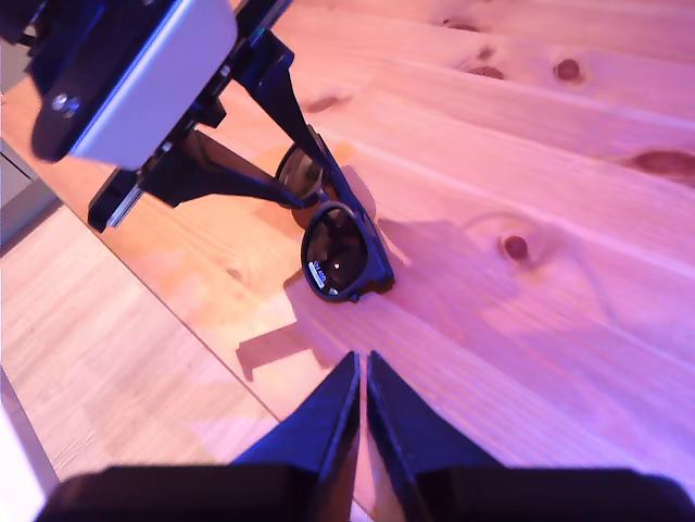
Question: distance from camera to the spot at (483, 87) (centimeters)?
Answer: 36.2 cm

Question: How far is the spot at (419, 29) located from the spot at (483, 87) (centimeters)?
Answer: 11.6 cm

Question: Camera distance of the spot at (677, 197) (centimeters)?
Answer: 25.8 cm

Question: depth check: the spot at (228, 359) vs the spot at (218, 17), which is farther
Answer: The spot at (228, 359)

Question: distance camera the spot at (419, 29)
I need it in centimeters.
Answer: 44.0 cm

